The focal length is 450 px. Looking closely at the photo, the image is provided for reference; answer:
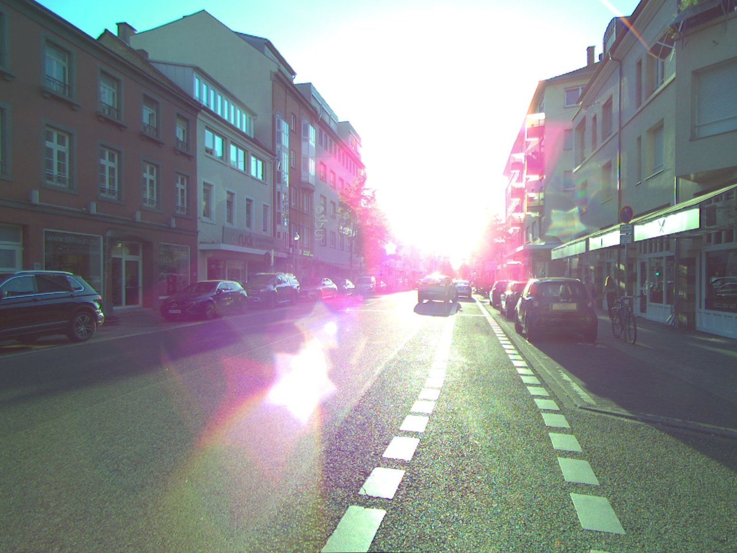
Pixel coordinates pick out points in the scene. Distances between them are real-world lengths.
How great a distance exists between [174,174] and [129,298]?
6199mm

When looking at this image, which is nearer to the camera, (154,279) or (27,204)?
(27,204)

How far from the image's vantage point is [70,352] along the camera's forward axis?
28.4 feet

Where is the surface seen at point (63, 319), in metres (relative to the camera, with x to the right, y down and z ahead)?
(-7.04, 0.96, 10.54)

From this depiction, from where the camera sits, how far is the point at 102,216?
1768 centimetres

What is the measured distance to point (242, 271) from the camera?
28.8m

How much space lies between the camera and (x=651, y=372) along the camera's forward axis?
23.7 feet

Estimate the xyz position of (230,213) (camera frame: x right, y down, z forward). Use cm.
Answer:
(-840, -368, 2760)

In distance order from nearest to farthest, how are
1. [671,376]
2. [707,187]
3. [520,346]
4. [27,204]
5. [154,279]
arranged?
[671,376]
[520,346]
[707,187]
[27,204]
[154,279]

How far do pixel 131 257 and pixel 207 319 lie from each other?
751cm

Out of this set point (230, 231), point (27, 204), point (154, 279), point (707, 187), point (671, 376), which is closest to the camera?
point (671, 376)

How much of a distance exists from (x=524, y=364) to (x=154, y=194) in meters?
18.6

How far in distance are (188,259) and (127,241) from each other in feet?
10.7

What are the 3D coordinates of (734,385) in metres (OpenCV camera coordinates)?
(5.20, 1.49, 6.39)

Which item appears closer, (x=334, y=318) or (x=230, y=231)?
(x=334, y=318)

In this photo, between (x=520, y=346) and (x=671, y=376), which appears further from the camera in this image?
(x=520, y=346)

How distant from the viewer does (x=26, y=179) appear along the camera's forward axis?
14.6 metres

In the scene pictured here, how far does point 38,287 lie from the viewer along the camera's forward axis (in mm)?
10127

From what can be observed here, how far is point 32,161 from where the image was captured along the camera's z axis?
14.8 metres

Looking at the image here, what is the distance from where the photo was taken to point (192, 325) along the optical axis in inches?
514

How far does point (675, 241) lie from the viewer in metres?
13.4

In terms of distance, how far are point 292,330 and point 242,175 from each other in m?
19.9

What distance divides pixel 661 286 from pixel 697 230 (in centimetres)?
294
